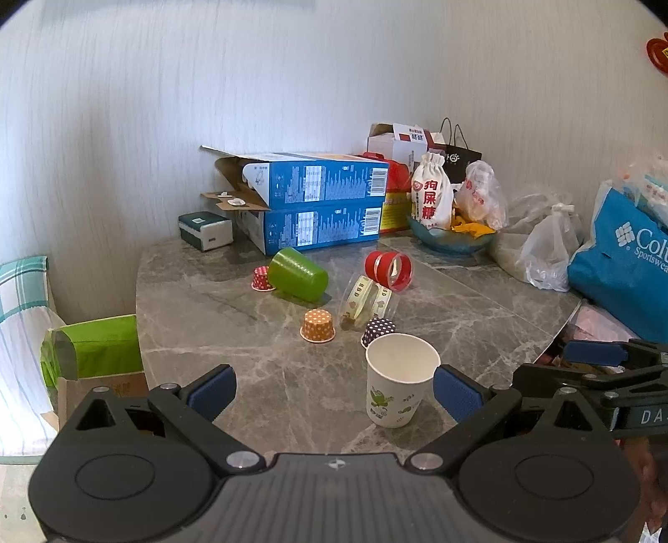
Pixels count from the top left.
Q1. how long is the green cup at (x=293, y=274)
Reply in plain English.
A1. It comes to about 9.9 cm.

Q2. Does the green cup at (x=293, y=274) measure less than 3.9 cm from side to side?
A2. No.

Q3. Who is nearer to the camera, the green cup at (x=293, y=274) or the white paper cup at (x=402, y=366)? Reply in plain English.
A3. The white paper cup is the nearer one.

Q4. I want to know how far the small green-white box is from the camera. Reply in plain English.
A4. Around 66.6 cm.

